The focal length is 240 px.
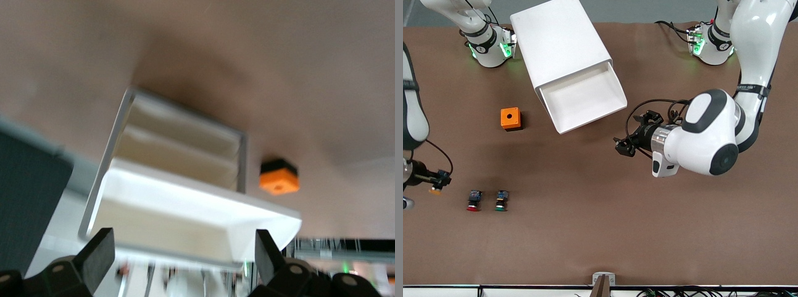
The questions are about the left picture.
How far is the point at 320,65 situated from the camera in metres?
0.367

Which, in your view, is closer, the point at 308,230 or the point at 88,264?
the point at 88,264

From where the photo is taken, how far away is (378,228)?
0.983 meters

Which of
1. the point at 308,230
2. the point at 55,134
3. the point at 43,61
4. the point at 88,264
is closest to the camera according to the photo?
the point at 88,264

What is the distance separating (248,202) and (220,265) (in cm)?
13.3

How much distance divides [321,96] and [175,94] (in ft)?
0.887

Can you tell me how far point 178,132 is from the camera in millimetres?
527

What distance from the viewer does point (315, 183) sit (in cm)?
71.9

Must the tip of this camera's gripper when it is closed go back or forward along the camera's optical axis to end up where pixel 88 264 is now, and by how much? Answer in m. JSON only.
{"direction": "back", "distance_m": 0.047}

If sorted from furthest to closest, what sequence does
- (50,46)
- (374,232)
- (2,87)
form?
(374,232) → (2,87) → (50,46)

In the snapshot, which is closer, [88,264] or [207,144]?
[88,264]

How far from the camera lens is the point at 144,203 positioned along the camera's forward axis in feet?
1.342

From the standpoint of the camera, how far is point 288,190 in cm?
65.2

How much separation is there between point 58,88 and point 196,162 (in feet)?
1.102

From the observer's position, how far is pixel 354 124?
46.9 centimetres

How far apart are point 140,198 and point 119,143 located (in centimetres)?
11.6

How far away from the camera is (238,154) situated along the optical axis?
540 mm

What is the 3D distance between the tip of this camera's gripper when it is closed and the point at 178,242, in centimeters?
26.2

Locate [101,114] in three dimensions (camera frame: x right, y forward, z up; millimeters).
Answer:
(-237, 574, 89)

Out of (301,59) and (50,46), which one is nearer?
(301,59)

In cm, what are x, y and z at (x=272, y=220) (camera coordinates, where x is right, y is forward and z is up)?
(12.1, 39.5, -11.4)

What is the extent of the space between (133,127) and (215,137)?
0.612 ft

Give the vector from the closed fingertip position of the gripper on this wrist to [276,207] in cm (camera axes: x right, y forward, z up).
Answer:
(13.2, 21.5, -2.6)

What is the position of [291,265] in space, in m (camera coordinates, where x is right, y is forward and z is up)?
(0.042, 0.109, -0.052)

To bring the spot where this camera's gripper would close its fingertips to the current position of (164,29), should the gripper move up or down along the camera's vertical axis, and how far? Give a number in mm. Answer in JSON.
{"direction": "up", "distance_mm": 243}

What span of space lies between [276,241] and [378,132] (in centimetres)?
30.6

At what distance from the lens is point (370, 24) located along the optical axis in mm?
305
